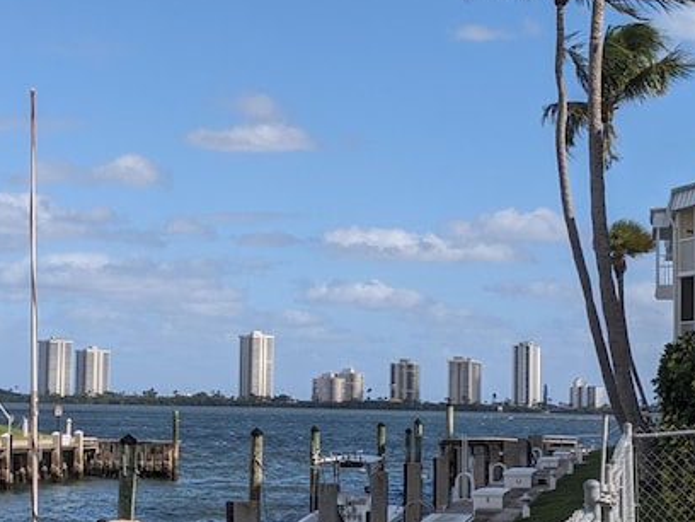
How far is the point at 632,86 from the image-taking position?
30696 mm

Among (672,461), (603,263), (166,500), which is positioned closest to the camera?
(672,461)

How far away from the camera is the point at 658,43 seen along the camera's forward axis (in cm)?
3186

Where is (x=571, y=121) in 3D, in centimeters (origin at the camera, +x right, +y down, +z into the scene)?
(512, -318, 3226)

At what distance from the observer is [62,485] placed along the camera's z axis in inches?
2229

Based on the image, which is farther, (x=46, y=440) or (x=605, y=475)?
(x=46, y=440)

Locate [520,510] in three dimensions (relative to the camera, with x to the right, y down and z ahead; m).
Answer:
(3.01, 4.35, 24.49)

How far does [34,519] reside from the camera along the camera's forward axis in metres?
16.2

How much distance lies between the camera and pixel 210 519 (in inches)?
1764

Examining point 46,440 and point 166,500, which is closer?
point 166,500

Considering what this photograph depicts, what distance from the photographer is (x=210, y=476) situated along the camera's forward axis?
66799 millimetres

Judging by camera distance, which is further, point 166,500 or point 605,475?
point 166,500

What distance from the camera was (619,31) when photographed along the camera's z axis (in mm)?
31826

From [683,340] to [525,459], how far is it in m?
24.4

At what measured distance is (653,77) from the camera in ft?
99.8

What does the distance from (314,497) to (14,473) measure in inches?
729

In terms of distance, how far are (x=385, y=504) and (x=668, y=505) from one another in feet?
40.9

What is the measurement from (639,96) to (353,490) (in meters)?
26.9

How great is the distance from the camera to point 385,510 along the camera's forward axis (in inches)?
1101

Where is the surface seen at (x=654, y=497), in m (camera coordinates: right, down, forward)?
(3.70, 2.84, 16.98)

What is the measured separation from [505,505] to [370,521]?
4.05m

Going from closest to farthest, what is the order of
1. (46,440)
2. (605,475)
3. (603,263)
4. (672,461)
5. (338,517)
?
(605,475), (672,461), (603,263), (338,517), (46,440)

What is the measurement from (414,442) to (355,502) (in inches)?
738
